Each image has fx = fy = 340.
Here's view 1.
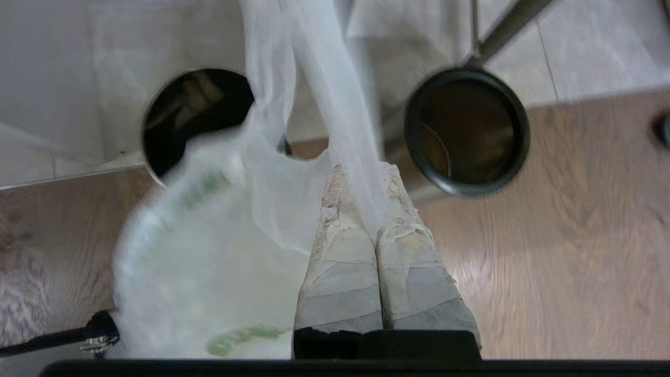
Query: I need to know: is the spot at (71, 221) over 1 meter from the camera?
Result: no
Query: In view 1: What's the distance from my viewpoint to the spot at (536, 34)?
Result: about 0.940 meters
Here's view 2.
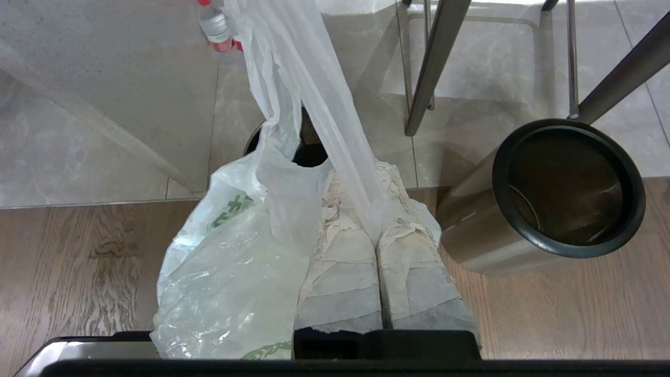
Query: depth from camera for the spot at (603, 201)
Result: about 0.515 meters
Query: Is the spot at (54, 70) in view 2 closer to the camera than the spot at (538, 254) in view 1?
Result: yes
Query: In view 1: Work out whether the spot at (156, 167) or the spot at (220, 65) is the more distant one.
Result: the spot at (220, 65)
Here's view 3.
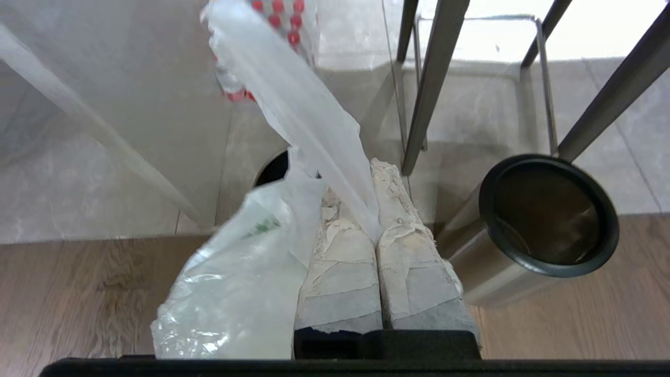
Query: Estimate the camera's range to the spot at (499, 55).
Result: about 1.098 meters
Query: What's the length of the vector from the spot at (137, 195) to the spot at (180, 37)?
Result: about 0.449 meters
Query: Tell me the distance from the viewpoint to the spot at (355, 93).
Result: about 1.049 meters
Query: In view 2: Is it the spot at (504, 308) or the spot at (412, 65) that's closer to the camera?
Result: the spot at (504, 308)
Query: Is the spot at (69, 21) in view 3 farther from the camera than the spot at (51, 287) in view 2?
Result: no
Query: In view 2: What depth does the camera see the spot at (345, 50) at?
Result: about 0.937 meters
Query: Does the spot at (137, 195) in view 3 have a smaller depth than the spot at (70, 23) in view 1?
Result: no
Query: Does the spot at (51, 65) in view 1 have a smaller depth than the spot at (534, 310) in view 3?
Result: yes
